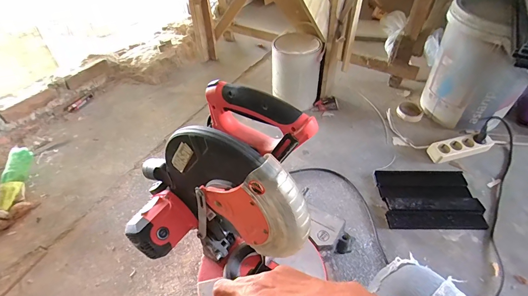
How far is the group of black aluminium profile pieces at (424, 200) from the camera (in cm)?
86.1
